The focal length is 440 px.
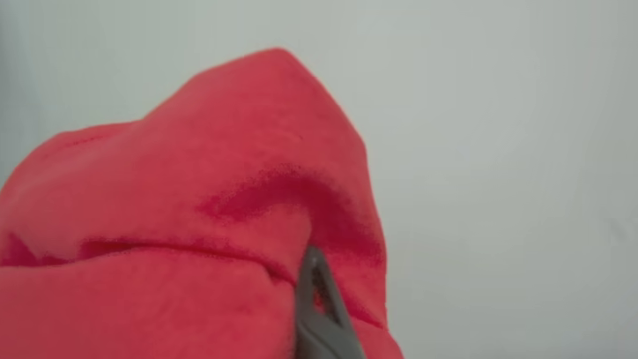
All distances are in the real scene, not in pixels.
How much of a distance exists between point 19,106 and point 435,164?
0.80 m

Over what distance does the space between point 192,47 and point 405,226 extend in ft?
1.38

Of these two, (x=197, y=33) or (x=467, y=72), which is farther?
(x=197, y=33)

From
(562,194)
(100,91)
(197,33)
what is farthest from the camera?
(100,91)

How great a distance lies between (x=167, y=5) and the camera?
0.67 meters

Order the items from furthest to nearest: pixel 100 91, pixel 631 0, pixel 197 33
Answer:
1. pixel 100 91
2. pixel 197 33
3. pixel 631 0

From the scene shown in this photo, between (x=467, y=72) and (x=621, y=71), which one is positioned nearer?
(x=621, y=71)

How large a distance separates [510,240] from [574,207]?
7.8cm

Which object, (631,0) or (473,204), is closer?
(631,0)

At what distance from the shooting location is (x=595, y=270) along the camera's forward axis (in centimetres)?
47.5

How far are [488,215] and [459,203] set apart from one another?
37 mm

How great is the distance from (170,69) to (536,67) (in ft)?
1.74

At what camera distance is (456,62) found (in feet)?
1.62

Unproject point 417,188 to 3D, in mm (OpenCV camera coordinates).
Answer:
(123, 12, 555)

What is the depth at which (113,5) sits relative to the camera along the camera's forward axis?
72.8cm

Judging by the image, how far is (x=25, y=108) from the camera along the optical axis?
826 mm

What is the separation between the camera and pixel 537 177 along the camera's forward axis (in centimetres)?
48.2

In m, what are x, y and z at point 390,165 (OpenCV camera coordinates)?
(0.090, -0.017, 0.563)

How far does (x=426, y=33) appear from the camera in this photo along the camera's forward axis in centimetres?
50.2

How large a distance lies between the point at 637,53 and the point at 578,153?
4.04 inches

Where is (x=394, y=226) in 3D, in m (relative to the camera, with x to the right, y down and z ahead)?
(0.100, 0.064, 0.585)

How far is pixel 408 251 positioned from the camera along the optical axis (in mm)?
584

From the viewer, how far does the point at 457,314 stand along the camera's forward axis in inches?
22.63
